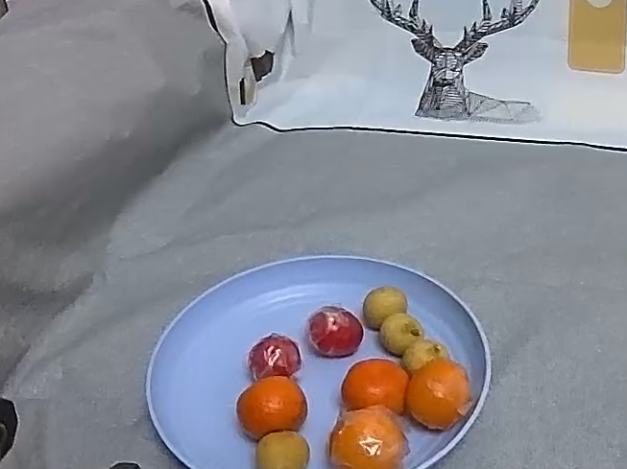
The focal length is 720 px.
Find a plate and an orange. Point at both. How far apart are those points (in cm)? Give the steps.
Plate: at (194, 383), depth: about 42.0 cm
Orange: at (269, 405), depth: about 37.7 cm
Offset across the image: about 5.3 cm
Depth offset = 42.0 - 37.7 = 4.3 cm
Total distance = sqrt(offset across the image^2 + depth offset^2) = sqrt(5.3^2 + 4.3^2) = 6.8 cm
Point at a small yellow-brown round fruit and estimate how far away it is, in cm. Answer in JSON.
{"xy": [279, 452], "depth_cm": 36.4}
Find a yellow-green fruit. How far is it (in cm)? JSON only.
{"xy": [386, 300], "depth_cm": 45.1}
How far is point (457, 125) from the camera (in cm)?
68.3
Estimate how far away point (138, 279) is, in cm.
50.9
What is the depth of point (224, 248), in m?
0.53
